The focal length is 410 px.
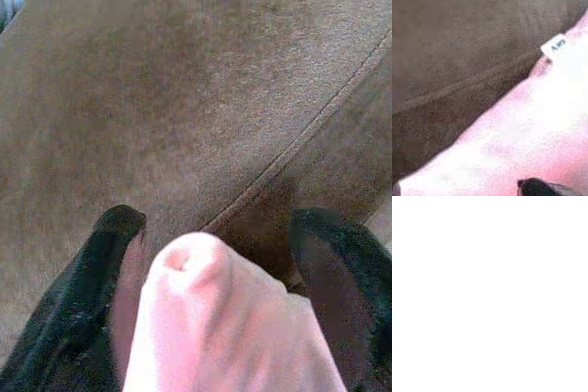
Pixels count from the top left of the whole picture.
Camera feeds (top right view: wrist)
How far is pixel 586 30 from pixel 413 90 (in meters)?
0.141

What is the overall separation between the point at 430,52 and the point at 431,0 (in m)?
0.051

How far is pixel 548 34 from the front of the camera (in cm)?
36.9

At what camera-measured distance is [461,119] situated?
34.6cm

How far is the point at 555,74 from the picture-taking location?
0.305 m

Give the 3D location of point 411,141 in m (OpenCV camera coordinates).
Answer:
(-0.065, 0.036, 0.334)

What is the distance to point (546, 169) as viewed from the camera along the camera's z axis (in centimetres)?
25.5

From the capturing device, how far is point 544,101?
0.940ft

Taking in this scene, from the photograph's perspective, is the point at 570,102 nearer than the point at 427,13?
Yes

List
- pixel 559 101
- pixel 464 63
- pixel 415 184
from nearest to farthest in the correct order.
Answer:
pixel 415 184 < pixel 559 101 < pixel 464 63

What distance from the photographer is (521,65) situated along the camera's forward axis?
358mm

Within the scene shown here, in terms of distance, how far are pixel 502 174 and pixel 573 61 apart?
11.1 cm

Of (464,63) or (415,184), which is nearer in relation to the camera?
(415,184)

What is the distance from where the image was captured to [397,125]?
319mm

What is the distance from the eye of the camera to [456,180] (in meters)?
0.239

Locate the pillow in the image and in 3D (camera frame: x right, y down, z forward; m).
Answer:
[542,156], at (0.032, 0.037, 0.258)

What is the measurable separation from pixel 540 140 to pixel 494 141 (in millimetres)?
29

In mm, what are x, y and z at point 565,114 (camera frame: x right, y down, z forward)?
(48, 12, 279)
